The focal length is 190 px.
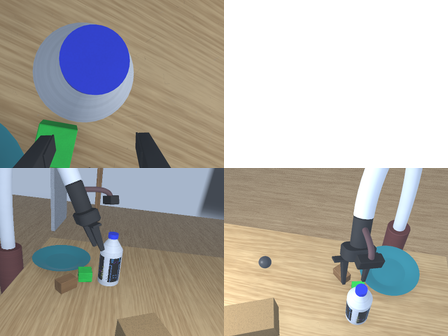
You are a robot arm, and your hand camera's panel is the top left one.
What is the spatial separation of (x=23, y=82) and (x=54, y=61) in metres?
0.142

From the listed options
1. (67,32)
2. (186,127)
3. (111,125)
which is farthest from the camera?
(186,127)

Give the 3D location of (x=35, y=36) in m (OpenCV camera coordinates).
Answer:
(-0.092, -0.057, 0.228)

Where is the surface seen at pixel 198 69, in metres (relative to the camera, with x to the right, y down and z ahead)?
(0.125, -0.021, 0.275)

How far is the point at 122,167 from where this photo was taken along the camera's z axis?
244 mm

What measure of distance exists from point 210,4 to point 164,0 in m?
0.077

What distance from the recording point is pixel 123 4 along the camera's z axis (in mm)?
255

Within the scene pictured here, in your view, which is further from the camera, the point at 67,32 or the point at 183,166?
the point at 183,166

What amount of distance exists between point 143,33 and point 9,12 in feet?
0.549

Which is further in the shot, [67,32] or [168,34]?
[168,34]

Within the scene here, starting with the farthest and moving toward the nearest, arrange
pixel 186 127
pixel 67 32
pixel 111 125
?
pixel 186 127 > pixel 111 125 > pixel 67 32

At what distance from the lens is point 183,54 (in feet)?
0.889

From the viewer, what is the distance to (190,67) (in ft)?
0.894

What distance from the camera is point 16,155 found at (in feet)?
0.660

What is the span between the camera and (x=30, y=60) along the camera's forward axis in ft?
0.742

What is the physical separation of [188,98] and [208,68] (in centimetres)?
5.6

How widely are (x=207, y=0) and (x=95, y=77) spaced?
0.281m

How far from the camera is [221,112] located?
280 mm

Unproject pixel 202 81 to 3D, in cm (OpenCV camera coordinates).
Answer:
(13.1, -0.3, 27.6)

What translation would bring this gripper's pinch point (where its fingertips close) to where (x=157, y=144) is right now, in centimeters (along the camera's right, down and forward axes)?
(7.2, 4.6, 13.7)

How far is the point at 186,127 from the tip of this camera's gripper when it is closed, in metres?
0.189

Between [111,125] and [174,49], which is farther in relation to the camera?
[174,49]

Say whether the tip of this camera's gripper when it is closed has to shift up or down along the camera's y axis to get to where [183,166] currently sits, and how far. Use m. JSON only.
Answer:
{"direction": "down", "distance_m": 0.079}

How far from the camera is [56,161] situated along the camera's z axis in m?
0.196

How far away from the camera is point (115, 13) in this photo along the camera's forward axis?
9.90 inches

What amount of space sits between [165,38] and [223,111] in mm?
140
